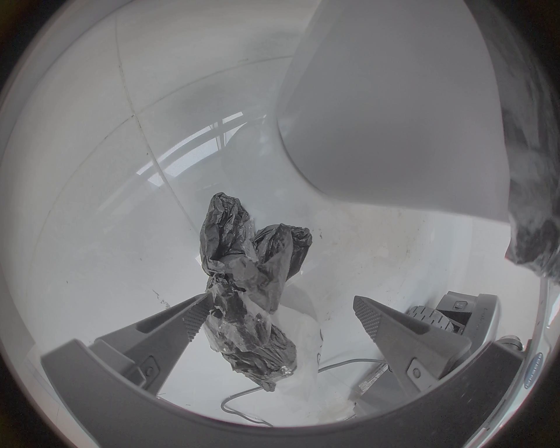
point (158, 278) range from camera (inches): 5
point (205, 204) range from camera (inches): 5
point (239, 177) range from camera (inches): 5
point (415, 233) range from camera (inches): 10
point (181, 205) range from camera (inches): 5
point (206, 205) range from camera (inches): 5
